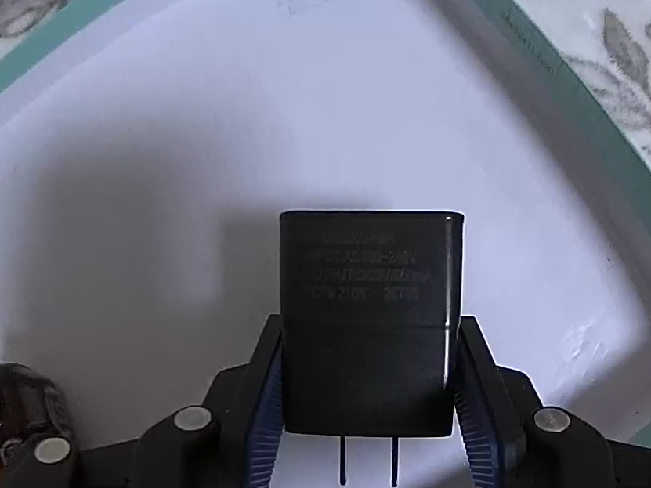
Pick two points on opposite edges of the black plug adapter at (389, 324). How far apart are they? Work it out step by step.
Actual size: about 3.7 cm
Edge pixels: (282, 323), (457, 325)
Size in pixels = sqrt((457 - 282)^2 + (325 - 323)^2) = 175 px
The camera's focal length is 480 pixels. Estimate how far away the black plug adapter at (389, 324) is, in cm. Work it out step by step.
Depth = focal length * actual size / size in pixels = 480 * 3.7 / 175 = 10.1 cm
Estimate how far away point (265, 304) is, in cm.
14.3
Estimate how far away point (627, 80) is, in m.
0.155
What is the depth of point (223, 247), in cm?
15.0
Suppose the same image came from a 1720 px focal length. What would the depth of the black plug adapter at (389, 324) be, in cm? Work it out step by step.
Depth = focal length * actual size / size in pixels = 1720 * 3.7 / 175 = 36.4 cm
